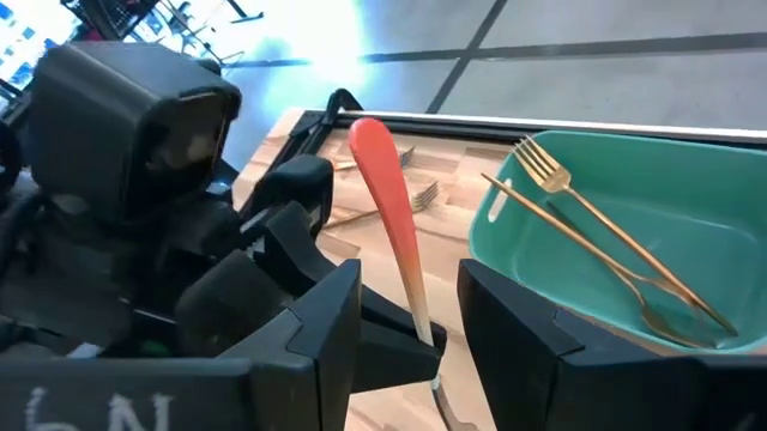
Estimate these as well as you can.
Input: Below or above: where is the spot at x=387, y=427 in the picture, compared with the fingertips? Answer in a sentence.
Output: In the picture, the spot at x=387, y=427 is below the fingertips.
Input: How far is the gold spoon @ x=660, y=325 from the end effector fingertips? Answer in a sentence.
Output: Measured at the fingertips, my distance to the gold spoon @ x=660, y=325 is 28.7 cm.
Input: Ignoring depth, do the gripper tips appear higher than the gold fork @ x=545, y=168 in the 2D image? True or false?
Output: False.
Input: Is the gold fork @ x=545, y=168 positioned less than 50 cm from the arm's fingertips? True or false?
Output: True.
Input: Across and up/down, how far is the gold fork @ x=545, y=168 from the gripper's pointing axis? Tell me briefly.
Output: Move 14.0 cm to the right and 3.1 cm down.
